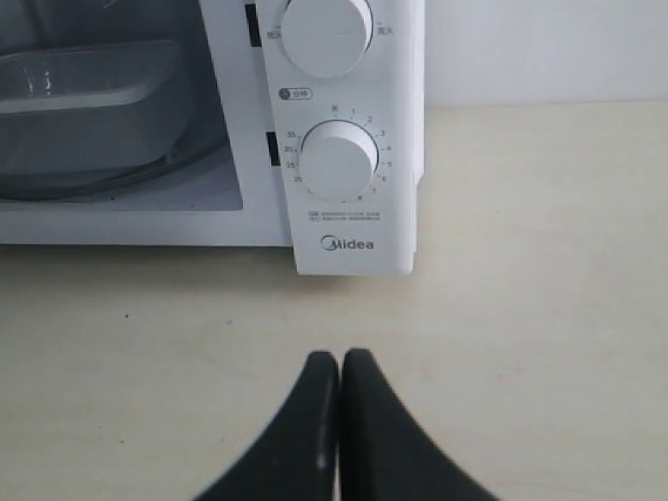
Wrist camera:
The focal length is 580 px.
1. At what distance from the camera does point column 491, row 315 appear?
The range from the camera to point column 491, row 315 is 38.1 cm.
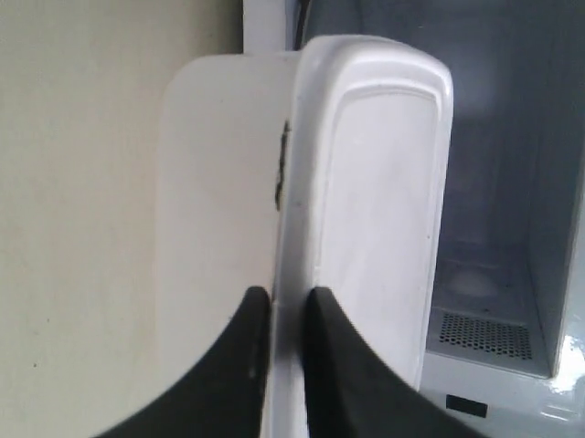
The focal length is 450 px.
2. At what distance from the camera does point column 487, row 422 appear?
The range from the camera to point column 487, row 422 is 27.9 cm.
